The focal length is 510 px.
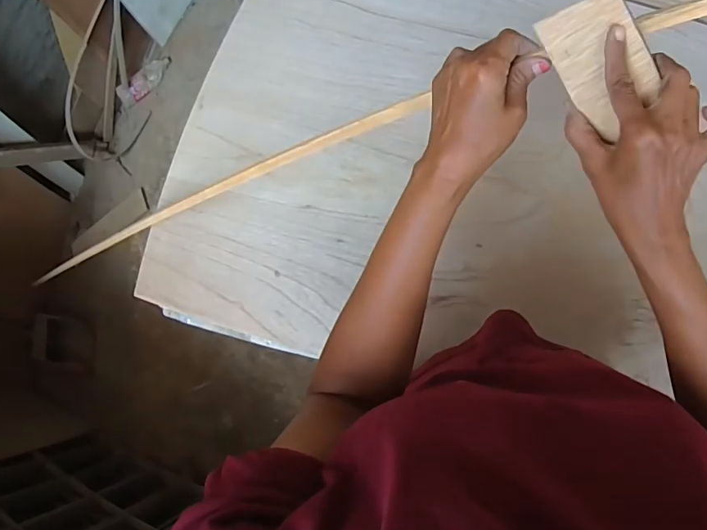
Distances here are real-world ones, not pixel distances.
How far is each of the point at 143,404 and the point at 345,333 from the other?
138.7cm

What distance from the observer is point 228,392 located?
1437 millimetres

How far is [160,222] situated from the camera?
0.707 metres

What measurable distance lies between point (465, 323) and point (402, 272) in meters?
0.251

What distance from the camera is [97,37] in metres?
1.600

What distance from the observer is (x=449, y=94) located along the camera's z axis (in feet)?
1.062

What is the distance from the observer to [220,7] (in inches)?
68.45

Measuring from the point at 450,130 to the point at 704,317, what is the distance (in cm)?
22.0

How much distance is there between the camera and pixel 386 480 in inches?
9.02

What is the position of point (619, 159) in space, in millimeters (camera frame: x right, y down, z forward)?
(160, -63, 270)

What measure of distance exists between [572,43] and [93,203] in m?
1.836

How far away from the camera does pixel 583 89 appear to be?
0.971ft

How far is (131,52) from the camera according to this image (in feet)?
5.524

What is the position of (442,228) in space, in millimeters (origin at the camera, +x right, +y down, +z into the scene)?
(61, -25, 343)

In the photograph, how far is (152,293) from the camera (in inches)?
27.35

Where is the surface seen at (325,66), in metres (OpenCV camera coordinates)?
(-0.054, -0.287, 0.711)

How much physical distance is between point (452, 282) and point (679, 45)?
1.638 ft

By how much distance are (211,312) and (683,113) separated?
594 mm
